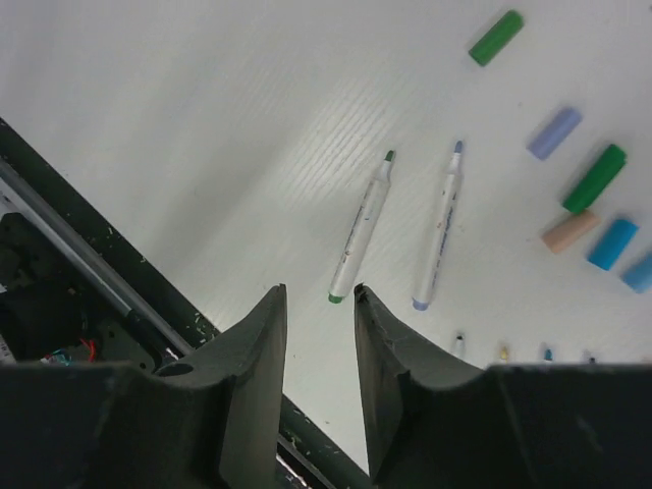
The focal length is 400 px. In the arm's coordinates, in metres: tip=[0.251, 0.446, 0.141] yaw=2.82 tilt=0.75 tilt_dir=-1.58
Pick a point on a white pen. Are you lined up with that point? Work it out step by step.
White pen: pixel (429, 265)
Going straight down, the gripper lands at: (375, 236)
Gap right in the picture ≈ 0.037 m
Gap up in the picture ≈ -0.016 m
Picture right, in the arm's axes = (cos(yaw), sin(yaw)) = (cos(2.82), sin(2.82)) = (-0.949, 0.316)
Picture up, in the arm's axes = (-sin(yaw), cos(yaw)) = (-0.316, -0.949)
Move = gap right · picture right + gap up · picture up = 0.037 · (-0.949, 0.316) + (-0.016) · (-0.316, -0.949) = (-0.030, 0.027) m
New position = tip + move = (0.251, 0.446) + (-0.030, 0.027) = (0.221, 0.473) m
Length of the move = √((-0.030)² + 0.027²) = 0.040 m
Lined up (within 0.02 m)? 0.040 ≥ 0.02, so no
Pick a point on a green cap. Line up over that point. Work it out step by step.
Green cap: pixel (496, 38)
Going straight down, the gripper lands at: (375, 236)
Gap right in the picture ≈ 0.069 m
Gap up in the picture ≈ 0.121 m
Picture right, in the arm's axes = (cos(yaw), sin(yaw)) = (cos(2.82), sin(2.82)) = (-0.949, 0.316)
Picture up, in the arm's axes = (-sin(yaw), cos(yaw)) = (-0.316, -0.949)
Move = gap right · picture right + gap up · picture up = 0.069 · (-0.949, 0.316) + 0.121 · (-0.316, -0.949) = (-0.104, -0.093) m
New position = tip + move = (0.251, 0.446) + (-0.104, -0.093) = (0.147, 0.353) m
Length of the move = √((-0.104)² + (-0.093)²) = 0.140 m
Already lined up (within 0.02 m)? 0.140 ≥ 0.02, so no
